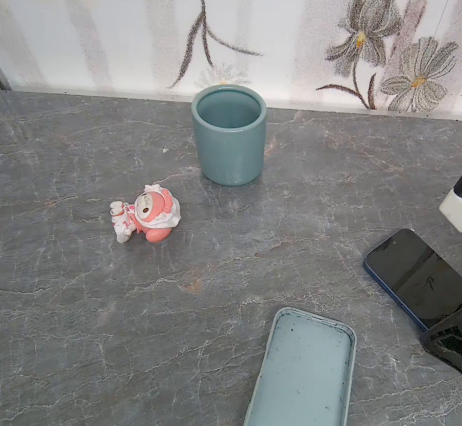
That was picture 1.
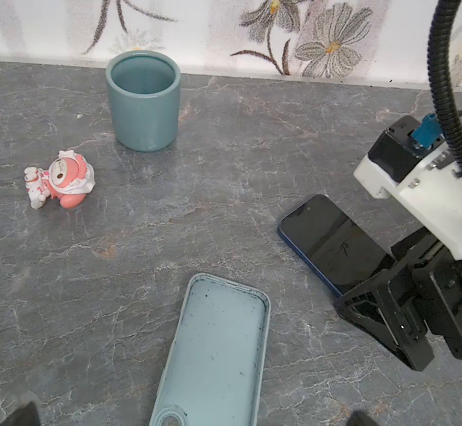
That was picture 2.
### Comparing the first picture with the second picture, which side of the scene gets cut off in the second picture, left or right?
left

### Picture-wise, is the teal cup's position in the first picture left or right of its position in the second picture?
right

